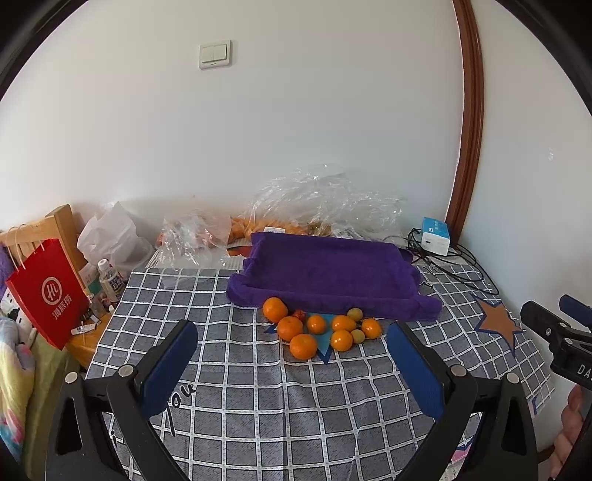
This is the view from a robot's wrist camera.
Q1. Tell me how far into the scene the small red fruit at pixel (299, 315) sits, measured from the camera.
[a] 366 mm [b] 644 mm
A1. a

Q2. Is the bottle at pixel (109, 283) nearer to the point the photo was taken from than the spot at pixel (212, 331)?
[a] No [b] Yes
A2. a

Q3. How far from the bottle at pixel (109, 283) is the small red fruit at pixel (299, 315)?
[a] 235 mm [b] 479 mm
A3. b

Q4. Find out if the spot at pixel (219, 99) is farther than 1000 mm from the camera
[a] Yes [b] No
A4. b

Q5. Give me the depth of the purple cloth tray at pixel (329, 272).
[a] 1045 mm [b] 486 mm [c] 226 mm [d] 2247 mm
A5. b

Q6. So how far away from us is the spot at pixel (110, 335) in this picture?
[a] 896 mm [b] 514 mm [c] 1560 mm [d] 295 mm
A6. d

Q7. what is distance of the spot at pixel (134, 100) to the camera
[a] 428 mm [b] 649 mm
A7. a

